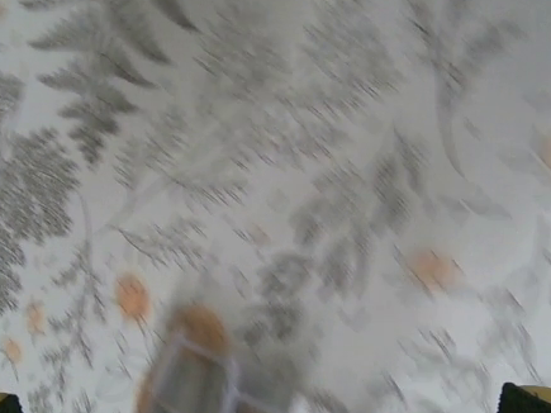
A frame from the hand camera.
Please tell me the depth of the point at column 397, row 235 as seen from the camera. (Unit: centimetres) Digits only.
18.5
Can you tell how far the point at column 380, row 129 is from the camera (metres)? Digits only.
0.183
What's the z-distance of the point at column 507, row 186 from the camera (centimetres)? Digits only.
17.0
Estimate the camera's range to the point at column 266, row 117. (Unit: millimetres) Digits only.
199
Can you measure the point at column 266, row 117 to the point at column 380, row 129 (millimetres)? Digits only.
45
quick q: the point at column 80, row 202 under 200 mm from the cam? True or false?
false
